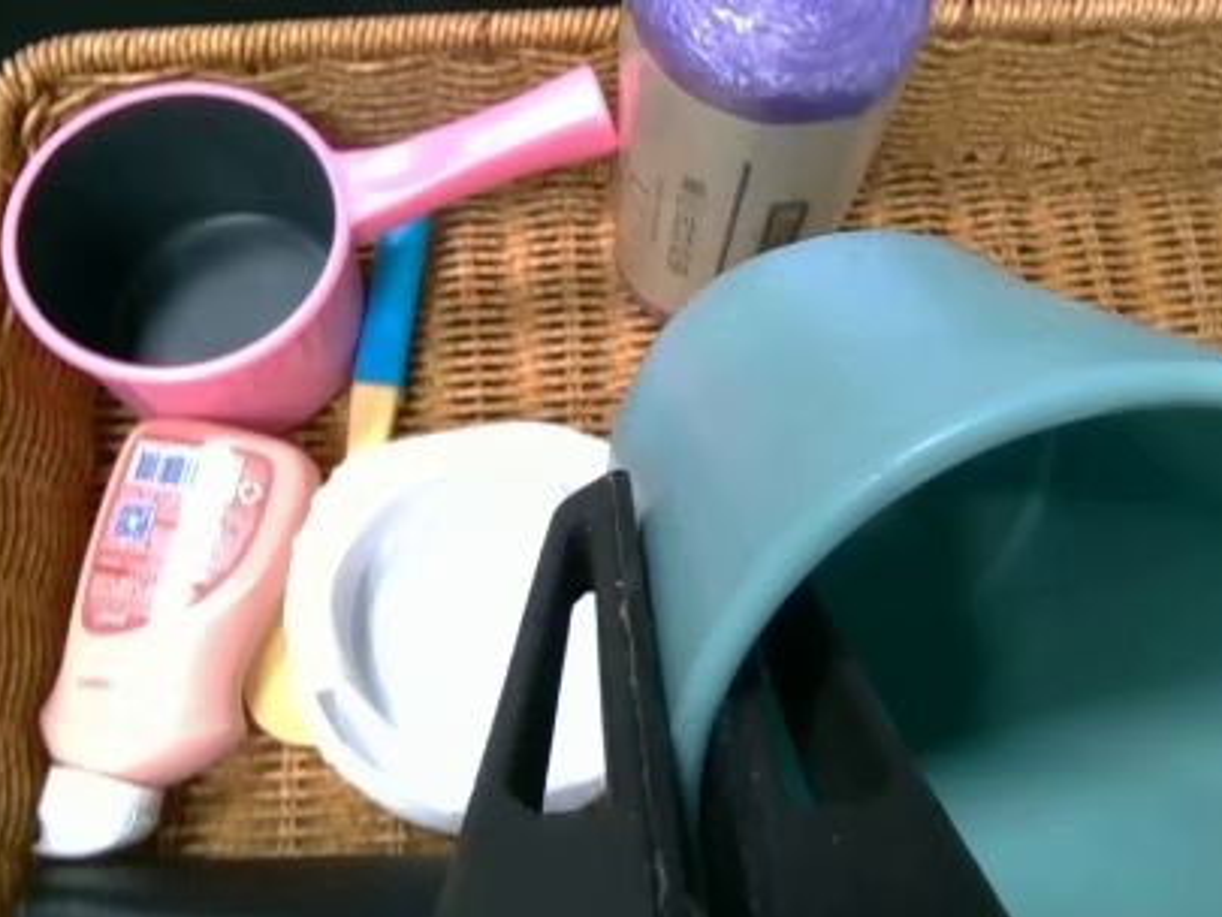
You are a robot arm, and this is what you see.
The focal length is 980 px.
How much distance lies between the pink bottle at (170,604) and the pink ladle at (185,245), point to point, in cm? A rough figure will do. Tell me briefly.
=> Around 12 cm, point to point.
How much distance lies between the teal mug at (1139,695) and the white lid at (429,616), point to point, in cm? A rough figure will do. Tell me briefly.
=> Around 16 cm, point to point.
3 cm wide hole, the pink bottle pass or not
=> No.
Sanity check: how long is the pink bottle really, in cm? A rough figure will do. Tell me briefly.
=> Roughly 11 cm at its longest.
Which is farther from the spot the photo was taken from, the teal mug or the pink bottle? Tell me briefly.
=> The pink bottle, I'd say.
